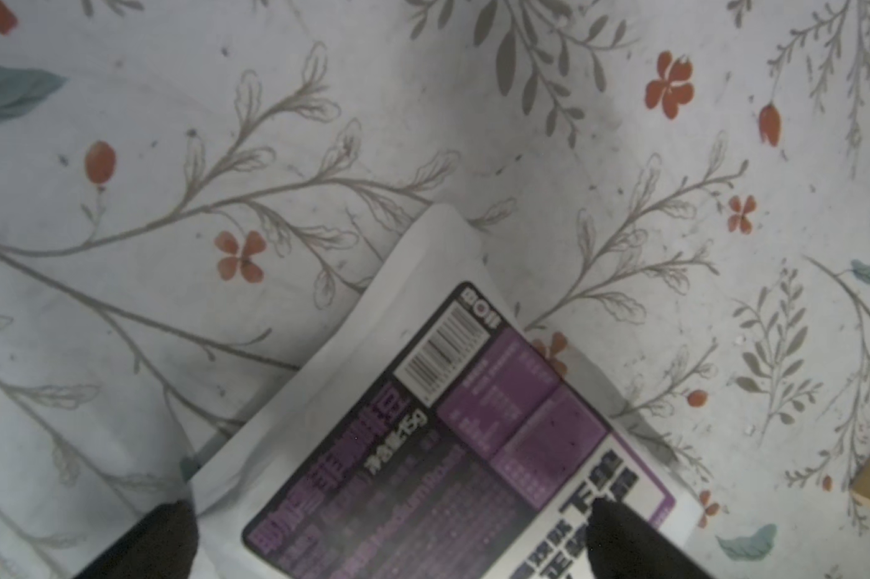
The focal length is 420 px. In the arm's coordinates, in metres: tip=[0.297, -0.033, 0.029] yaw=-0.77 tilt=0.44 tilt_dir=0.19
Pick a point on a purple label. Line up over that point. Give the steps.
Purple label: pixel (512, 379)
Going straight down, the gripper lands at: (384, 520)
Error right in the picture ≈ 0.031 m
Error up in the picture ≈ 0.029 m
Picture right, in the arm's axes = (cos(yaw), sin(yaw)) = (cos(-0.77), sin(-0.77)) = (0.718, -0.696)
Picture up, in the arm's axes = (-sin(yaw), cos(yaw)) = (0.696, 0.718)
Move = error right × picture right + error up × picture up = 0.031 × (0.718, -0.696) + 0.029 × (0.696, 0.718) = (0.042, -0.001) m
Target = tip + move = (0.297, -0.033) + (0.042, -0.001) = (0.339, -0.034) m
Length of the move = √(0.042² + (-0.001)²) = 0.042 m
Lined up to begin with (within 0.02 m)? 0.042 ≥ 0.02, so no
